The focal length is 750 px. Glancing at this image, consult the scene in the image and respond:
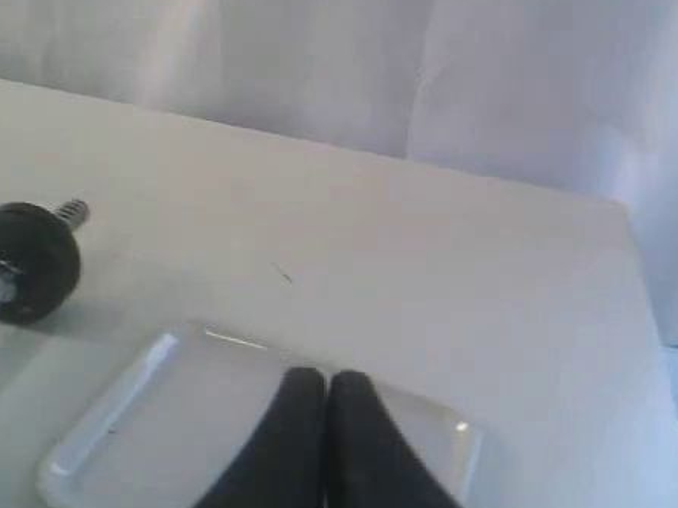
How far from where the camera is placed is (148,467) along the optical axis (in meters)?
0.51

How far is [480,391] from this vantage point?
0.60 m

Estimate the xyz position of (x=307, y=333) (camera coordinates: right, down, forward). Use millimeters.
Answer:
(-26, 66, 631)

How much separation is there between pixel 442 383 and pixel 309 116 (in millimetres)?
413

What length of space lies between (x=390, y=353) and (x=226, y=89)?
0.43m

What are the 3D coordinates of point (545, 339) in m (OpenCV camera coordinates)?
(0.178, 0.073, 0.656)

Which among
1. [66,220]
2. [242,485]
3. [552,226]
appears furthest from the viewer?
[552,226]

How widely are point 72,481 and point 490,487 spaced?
27.6cm

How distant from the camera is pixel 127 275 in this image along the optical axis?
66.9 cm

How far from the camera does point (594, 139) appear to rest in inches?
32.76

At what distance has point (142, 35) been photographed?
0.88 m

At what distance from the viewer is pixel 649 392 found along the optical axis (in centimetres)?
61.5

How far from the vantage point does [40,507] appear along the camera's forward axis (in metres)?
0.48

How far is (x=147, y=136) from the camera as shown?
888mm

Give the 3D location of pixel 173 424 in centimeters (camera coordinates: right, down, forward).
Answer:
(-11.7, 12.0, 53.7)

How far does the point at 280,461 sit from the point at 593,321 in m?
0.64

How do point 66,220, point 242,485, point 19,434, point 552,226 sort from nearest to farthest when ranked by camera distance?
point 242,485, point 19,434, point 66,220, point 552,226

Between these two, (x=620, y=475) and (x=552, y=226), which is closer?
(x=620, y=475)

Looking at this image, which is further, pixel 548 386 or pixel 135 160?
pixel 135 160

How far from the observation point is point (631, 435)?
0.58 m

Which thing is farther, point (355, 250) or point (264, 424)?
point (355, 250)

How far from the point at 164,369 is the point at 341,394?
1.626ft

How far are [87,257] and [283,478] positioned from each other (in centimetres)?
64.2
